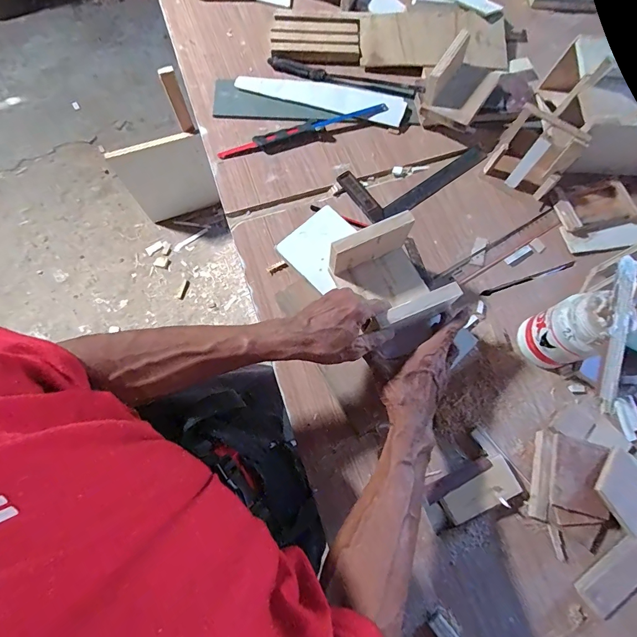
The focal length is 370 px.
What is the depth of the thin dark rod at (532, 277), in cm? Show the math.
Edges: (479, 295), (574, 263)
Real size ≈ 16.0 cm
Size in pixels = √((574 − 479)² + (295 − 263)²) = 100 px
Distance = focal length × real size ÷ size in pixels = 370 × 16.0 ÷ 100 = 59.2 cm
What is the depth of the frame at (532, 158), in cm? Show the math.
Edges: (560, 118), (509, 188)
Real size ≈ 14.0 cm
Size in pixels = √((560 − 509)² + (188 − 118)²) = 87 px
Distance = focal length × real size ÷ size in pixels = 370 × 14.0 ÷ 87 = 59.5 cm
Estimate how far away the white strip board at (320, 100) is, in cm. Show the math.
Edges: (236, 77), (404, 115)
Real size ≈ 31.3 cm
Size in pixels = √((404 − 236)² + (115 − 77)²) = 172 px
Distance = focal length × real size ÷ size in pixels = 370 × 31.3 ÷ 172 = 67.3 cm
